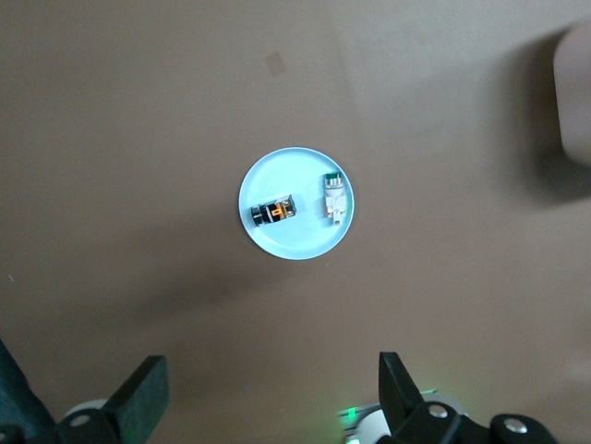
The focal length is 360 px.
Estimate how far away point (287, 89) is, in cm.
53.9
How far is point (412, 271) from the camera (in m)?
0.612
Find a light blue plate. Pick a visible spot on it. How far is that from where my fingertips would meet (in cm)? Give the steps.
Where the fingertips would meet: at (276, 361), depth ≈ 16.4 cm
Light blue plate: at (294, 171), depth ≈ 57.3 cm
Forward = object depth - fingertip depth = 57.3 - 16.4 = 40.9 cm
Right of the fingertips ≈ 0.3 cm
Down from the fingertips ≈ -14.9 cm
Straight-line distance = √(forward² + right² + down²) = √(40.9² + 0.3² + (-14.9)²) = 43.5 cm
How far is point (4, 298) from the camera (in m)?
0.666
